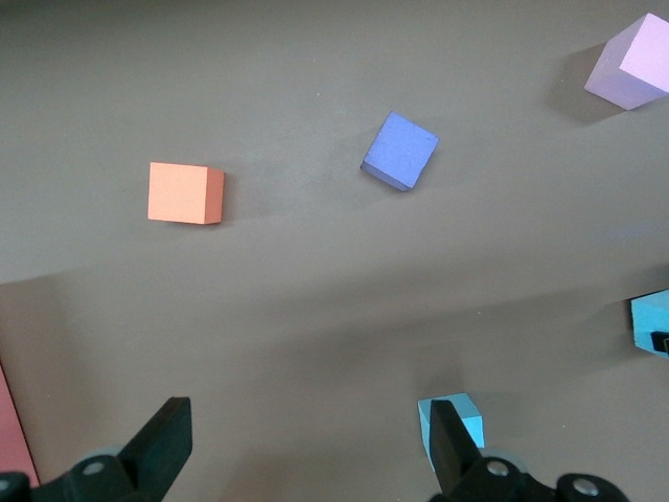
Which way, left or right, should the orange cube @ (184, 192) be dragged across the image to reach the table block @ (651, 307)?
(A) left
(B) right
Answer:
(B) right
is a 1.4 inches opening between the fingers too small for the orange cube @ (184, 192)?
(A) No
(B) Yes
Answer:
(B) Yes
To place the resting block @ (630, 73) at the orange cube @ (184, 192), which direction across the image would it travel, left or right?
(A) right
(B) left
Answer:
(B) left
in the photo, does the orange cube @ (184, 192) have to go down or up to get to the resting block @ (630, 73)?
(A) up
(B) down
Answer:
(A) up
